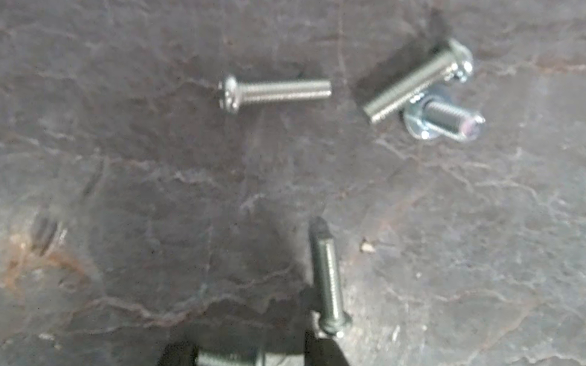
camera proximity the spot at pixel (486, 320) vs the spot at pixel (194, 273):
spot at pixel (194, 273)
depth at the spot at pixel (405, 34) (millimetres):
86
3D dist the spot at pixel (194, 273) to the spot at pixel (562, 113) (millimetres):
93
range the spot at pixel (405, 34) to the spot at pixel (296, 67) (millimetres):
24
the spot at pixel (142, 311) camera range (millimetres):
90
3D dist the spot at pixel (486, 320) to the spot at pixel (568, 94) (millimetres):
57
estimated depth of the spot at pixel (296, 67) (millimetres):
82
the spot at pixel (562, 113) distance to camera (millimetres):
103
